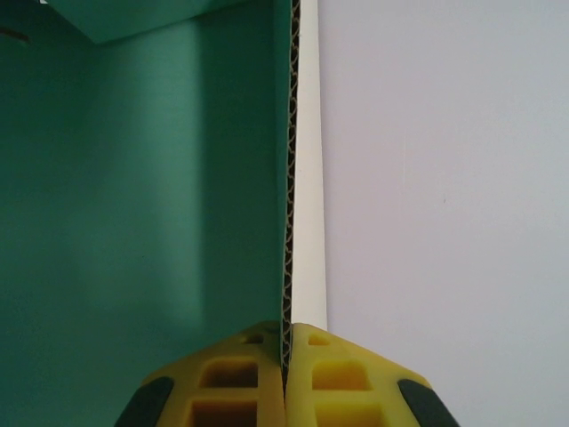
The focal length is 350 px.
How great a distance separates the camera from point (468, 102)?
44.1 cm

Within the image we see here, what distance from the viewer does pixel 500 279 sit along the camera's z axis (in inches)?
18.38

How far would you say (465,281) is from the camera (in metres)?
0.485

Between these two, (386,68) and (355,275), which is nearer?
(386,68)

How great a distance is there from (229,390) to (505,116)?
1.595 ft

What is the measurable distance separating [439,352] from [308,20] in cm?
51.1

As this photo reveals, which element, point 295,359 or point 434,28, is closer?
point 295,359

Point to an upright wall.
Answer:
(133,222)

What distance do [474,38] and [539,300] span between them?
13.70 inches

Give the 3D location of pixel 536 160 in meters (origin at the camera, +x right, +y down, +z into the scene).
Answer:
(0.309, -0.065, 0.425)

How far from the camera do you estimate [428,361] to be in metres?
0.535

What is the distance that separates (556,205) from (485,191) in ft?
0.262

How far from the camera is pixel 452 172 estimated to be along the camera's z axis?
463 mm

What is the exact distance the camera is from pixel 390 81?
18.63 inches

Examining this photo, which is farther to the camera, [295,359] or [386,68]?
[386,68]

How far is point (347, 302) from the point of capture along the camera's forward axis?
22.45 inches

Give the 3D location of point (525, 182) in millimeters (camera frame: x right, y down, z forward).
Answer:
(302, -38, 434)

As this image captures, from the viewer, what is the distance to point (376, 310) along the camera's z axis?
0.552 m
